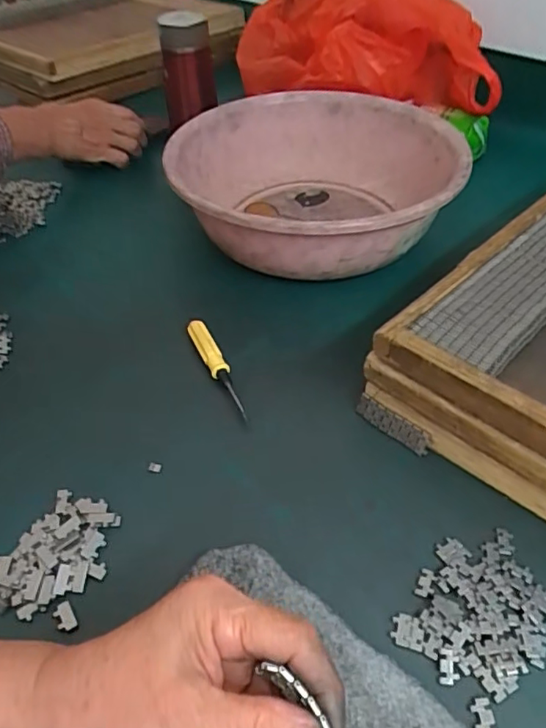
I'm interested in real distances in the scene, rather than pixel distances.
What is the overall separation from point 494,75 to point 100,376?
55.5 cm

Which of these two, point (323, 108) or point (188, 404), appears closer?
point (188, 404)

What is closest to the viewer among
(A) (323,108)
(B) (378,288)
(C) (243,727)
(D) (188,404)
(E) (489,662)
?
(C) (243,727)

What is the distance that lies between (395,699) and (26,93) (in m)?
0.981

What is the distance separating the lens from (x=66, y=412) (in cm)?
46.7

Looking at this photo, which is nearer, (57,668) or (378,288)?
(57,668)

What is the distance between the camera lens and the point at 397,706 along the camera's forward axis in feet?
0.949

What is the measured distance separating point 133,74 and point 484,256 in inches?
30.96

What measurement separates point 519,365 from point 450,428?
0.066m

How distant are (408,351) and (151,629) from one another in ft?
0.766

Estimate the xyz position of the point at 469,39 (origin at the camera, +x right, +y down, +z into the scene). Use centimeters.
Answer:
(23.4, -38.7, 67.7)

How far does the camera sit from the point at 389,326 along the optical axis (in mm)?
392

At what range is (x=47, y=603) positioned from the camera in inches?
13.20

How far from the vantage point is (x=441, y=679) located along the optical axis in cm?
30.3

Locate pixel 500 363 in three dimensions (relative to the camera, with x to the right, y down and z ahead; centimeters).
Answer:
(14.8, 0.0, 37.0)

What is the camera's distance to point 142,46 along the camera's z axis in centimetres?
89.4

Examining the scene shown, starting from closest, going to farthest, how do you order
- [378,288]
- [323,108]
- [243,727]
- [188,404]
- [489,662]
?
[243,727] → [489,662] → [188,404] → [378,288] → [323,108]

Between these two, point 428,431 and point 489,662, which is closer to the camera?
point 489,662

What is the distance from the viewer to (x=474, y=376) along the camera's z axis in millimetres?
357

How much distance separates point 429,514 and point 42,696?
0.248 metres

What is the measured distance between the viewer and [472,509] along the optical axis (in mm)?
378

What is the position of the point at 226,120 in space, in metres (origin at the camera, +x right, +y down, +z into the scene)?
(-0.053, -0.279, 0.651)

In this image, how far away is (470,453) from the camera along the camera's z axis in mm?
386
